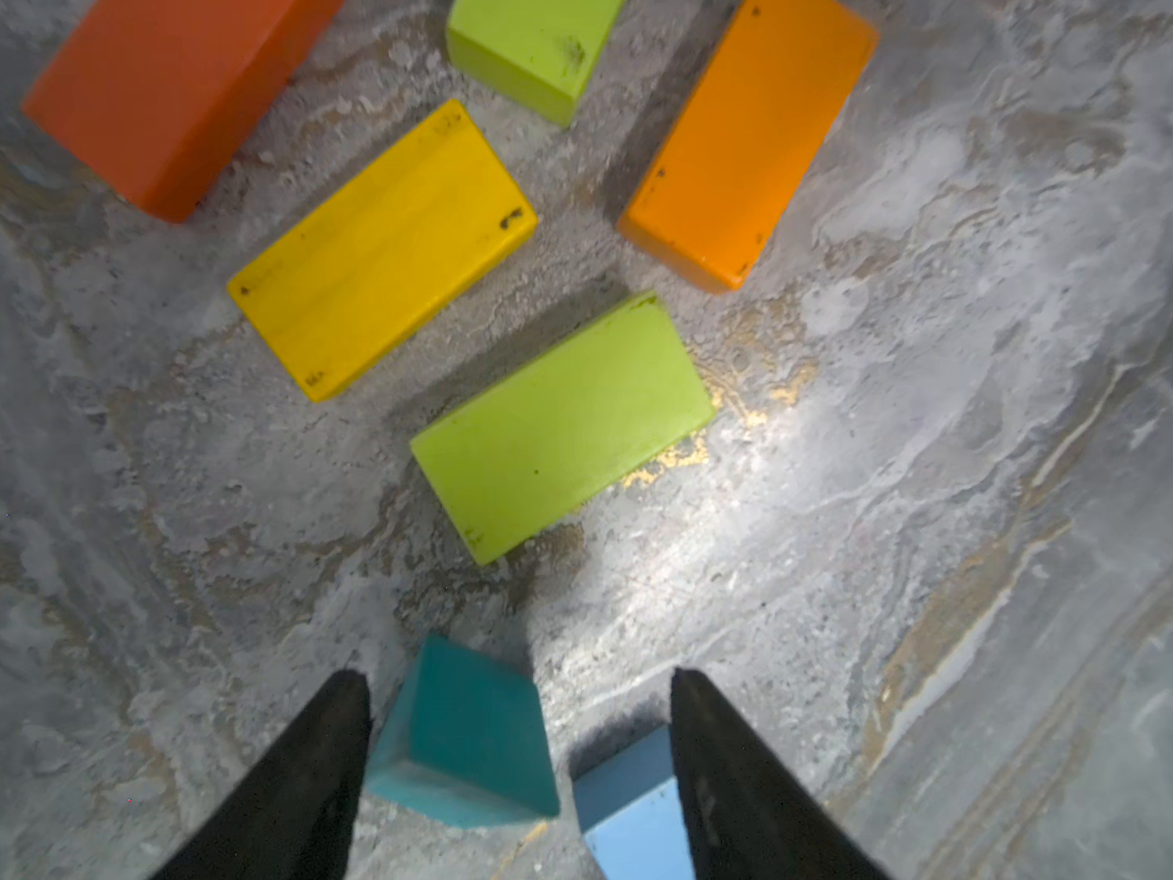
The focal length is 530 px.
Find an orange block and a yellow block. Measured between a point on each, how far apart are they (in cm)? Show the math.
Orange block: pixel (791, 56), depth ≈ 10.7 cm
Yellow block: pixel (431, 216), depth ≈ 10.6 cm
Difference in the image plane ≈ 8.0 cm
Depth difference = 10.7 - 10.6 = 0.1 cm
Total distance = √(difference in the image plane² + depth difference²) = √(8.0² + 0.1²) = 8.0 cm
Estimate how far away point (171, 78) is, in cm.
10.2
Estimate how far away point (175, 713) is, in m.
0.13
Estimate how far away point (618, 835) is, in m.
0.12
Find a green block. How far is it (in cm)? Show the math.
Position in the image: (545, 438)
Opposite edges: (443, 504), (685, 351)
Apparent size = √((685 - 443)² + (504 - 351)²) = 286 px
Real size ≈ 5.9 cm
Depth = focal length · real size / apparent size = 530 · 5.9 / 286 = 10.9 cm
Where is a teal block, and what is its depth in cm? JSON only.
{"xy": [462, 765], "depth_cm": 9.6}
